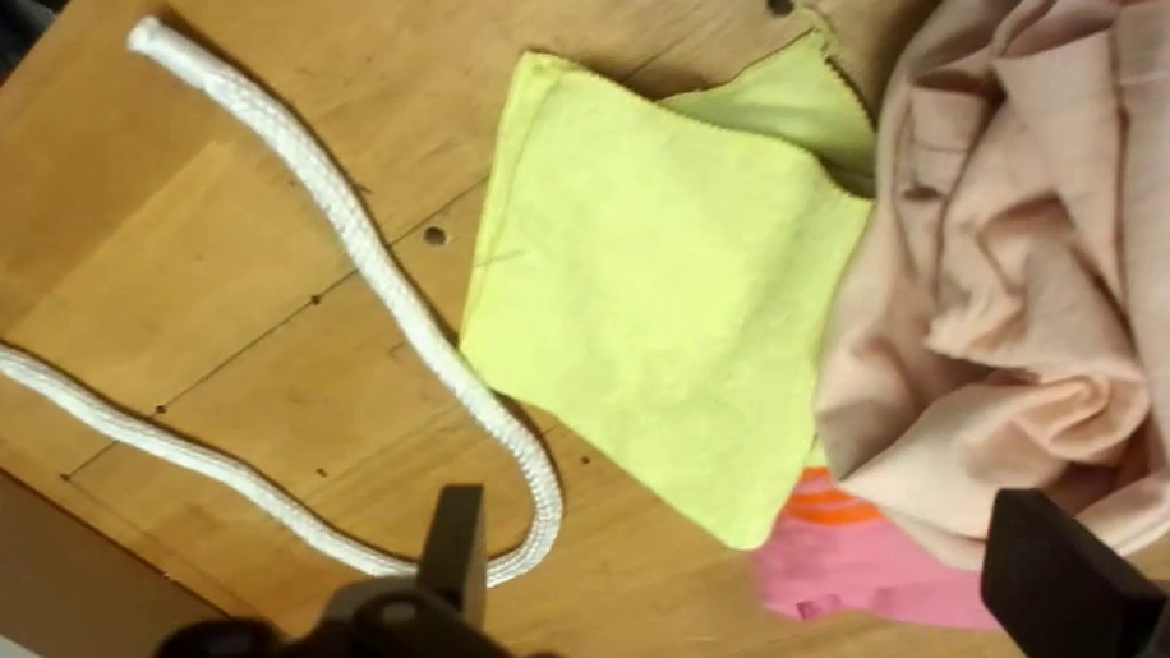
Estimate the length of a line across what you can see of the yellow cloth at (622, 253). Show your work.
Real size ≈ 13.8 cm
Edge pixels: (482, 219), (829, 303)
Size in the image = √((829 - 482)² + (303 - 219)²) = 357 px
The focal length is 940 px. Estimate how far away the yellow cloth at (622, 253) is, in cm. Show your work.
Distance from the camera = focal length · real size / size in the image = 940 · 13.8 / 357 = 36.3 cm
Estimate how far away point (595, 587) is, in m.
0.517
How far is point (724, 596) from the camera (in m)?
0.502
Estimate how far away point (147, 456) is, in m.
0.514
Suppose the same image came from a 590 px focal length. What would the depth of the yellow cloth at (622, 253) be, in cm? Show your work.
Distance from the camera = focal length · real size / size in the image = 590 · 13.8 / 357 = 22.8 cm
